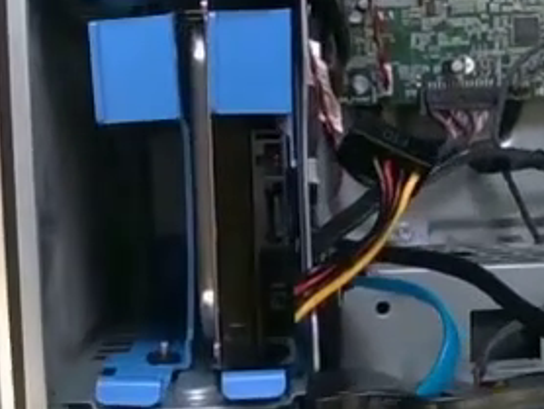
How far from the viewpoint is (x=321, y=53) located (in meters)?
0.295

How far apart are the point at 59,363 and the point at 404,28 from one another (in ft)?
0.690

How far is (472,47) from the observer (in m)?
0.340

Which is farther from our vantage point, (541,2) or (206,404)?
(541,2)

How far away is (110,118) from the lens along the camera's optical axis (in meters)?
0.197

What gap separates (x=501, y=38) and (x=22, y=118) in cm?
22.8

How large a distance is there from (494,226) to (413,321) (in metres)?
0.115

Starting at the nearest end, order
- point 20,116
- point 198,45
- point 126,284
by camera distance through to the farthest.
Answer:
point 20,116
point 198,45
point 126,284

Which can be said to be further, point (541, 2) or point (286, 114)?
point (541, 2)

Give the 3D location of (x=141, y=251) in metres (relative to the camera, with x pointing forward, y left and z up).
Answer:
(0.340, 0.058, -0.021)

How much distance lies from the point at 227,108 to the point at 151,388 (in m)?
0.074

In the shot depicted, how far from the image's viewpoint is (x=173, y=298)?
335 mm

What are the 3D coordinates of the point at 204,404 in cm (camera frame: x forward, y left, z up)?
(19.4, 1.7, -5.0)

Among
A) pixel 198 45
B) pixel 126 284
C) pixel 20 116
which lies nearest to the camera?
pixel 20 116

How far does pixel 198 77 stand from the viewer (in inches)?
8.22

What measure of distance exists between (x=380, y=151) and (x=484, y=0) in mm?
175

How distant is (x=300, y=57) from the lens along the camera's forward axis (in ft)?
0.661

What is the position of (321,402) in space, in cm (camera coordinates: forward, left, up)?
(19.1, -1.2, -4.9)

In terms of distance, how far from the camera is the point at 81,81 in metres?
0.246

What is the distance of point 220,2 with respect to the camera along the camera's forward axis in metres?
0.202

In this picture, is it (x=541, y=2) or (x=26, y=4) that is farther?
(x=541, y=2)

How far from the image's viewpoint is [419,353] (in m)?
0.261
